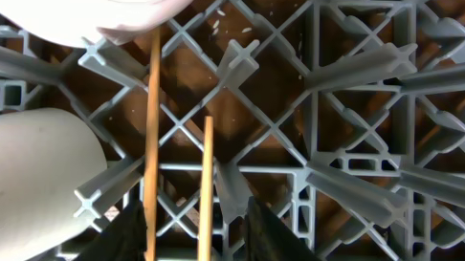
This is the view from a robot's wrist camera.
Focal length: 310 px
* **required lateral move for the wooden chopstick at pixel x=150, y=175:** left
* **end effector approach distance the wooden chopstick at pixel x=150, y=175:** 2.9 inches
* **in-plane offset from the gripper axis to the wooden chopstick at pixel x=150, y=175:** 0.9 inches left and 1.4 inches down
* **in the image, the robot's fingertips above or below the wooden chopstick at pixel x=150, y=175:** below
